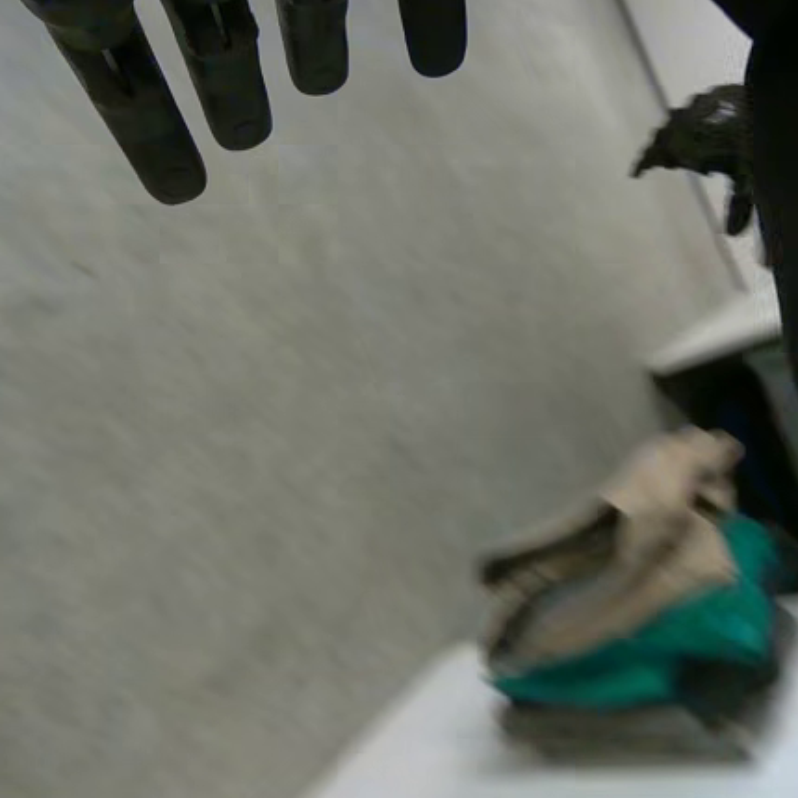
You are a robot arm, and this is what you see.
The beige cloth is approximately 9 centimetres in width.
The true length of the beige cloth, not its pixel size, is 23 centimetres.
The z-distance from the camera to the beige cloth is 57 centimetres.
